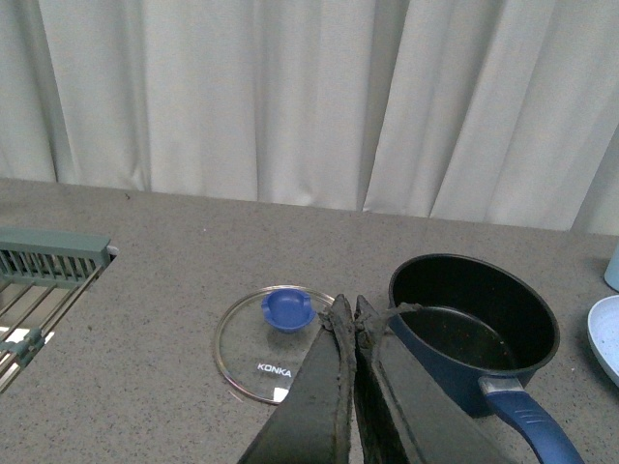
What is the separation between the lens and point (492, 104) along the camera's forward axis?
1.908 feet

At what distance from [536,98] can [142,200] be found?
678mm

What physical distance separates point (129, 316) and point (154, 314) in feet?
0.096

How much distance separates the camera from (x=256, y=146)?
2.214ft

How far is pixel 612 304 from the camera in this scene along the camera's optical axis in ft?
1.663

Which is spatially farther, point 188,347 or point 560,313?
point 560,313

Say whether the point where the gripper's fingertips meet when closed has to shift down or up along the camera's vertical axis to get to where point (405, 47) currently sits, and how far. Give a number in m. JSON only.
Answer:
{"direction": "up", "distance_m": 0.290}

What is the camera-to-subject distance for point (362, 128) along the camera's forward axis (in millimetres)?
625

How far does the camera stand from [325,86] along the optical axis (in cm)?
59.5

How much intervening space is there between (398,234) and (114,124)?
0.525 metres

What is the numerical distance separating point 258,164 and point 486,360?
1.552 feet

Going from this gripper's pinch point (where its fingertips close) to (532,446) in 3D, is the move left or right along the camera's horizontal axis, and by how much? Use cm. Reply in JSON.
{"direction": "right", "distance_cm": 15.0}

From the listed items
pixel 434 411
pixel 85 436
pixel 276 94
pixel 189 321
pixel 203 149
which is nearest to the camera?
pixel 434 411

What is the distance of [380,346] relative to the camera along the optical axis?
0.079 metres

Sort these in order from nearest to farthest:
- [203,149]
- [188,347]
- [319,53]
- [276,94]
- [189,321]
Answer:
[188,347], [189,321], [319,53], [276,94], [203,149]

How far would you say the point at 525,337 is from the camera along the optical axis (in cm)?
42.5

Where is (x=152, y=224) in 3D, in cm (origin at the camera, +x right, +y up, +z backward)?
(-26.0, 2.2, -63.8)

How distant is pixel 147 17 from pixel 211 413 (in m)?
0.550

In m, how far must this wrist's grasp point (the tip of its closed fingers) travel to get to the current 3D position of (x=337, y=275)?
0.460

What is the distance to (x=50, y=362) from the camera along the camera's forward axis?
0.406 m

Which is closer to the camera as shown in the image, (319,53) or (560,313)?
(560,313)

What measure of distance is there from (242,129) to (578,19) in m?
0.513

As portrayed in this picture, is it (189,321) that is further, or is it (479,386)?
(189,321)

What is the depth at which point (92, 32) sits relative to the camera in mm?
577

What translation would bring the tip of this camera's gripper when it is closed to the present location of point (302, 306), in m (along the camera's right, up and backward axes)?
(-0.018, -0.058, -0.327)

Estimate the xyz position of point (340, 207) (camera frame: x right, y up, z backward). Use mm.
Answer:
(59, 57, -713)

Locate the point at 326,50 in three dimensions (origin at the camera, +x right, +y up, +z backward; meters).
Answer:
(0.026, 0.277, -0.568)
